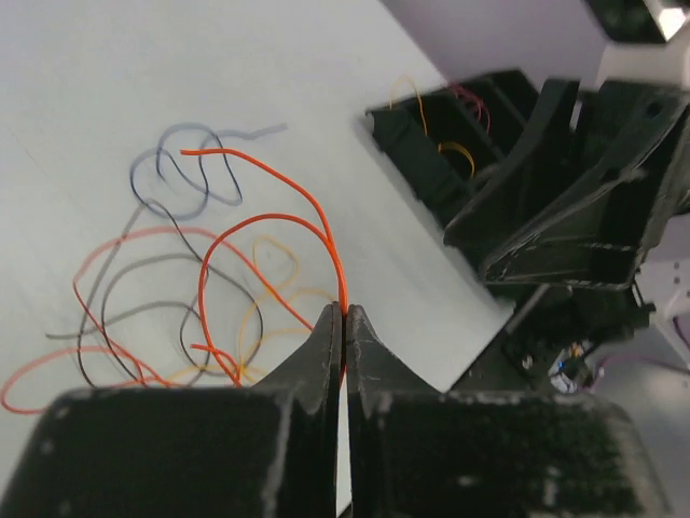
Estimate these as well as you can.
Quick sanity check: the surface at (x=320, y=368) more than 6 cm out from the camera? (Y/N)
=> Y
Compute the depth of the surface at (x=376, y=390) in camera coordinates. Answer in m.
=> Around 0.077 m
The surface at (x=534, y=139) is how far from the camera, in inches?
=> Around 10.3 in
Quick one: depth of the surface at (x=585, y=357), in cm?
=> Around 60.0 cm
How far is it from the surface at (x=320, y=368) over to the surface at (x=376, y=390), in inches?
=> Around 0.7 in
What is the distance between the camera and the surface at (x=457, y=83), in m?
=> Around 0.726 m
